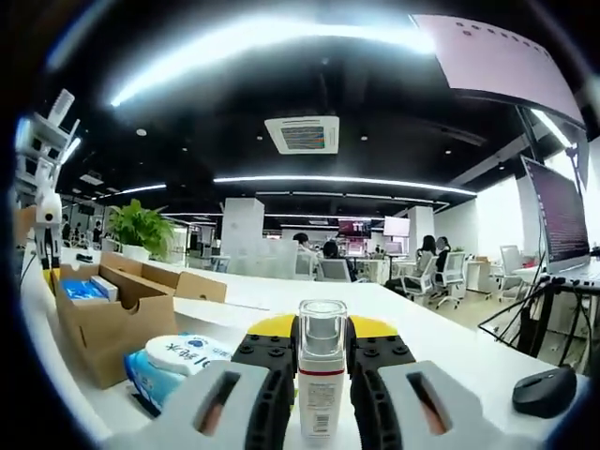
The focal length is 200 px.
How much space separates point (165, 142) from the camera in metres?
2.387

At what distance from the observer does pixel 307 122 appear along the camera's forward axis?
218.1 centimetres

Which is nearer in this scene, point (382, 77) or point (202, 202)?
point (382, 77)

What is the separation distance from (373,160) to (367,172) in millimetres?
449

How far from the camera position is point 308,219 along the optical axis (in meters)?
4.569

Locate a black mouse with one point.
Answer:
(548, 389)

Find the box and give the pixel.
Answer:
[103,314]

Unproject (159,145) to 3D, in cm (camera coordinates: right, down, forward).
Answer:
(-276.0, -146.6, 242.5)

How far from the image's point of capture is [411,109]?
6.347 feet

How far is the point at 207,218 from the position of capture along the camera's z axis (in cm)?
464.0

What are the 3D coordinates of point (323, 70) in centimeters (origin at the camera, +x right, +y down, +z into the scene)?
(7.5, -161.9, 154.3)

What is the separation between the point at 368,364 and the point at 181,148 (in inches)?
149.76

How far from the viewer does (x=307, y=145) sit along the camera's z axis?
8.880ft

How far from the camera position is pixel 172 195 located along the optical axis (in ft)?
14.164

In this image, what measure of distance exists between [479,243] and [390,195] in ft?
8.677

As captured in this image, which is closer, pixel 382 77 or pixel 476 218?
pixel 382 77

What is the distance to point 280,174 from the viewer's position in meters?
3.861

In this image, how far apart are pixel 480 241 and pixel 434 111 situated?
11.623ft

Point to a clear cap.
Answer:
[322,330]

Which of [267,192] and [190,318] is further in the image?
[267,192]
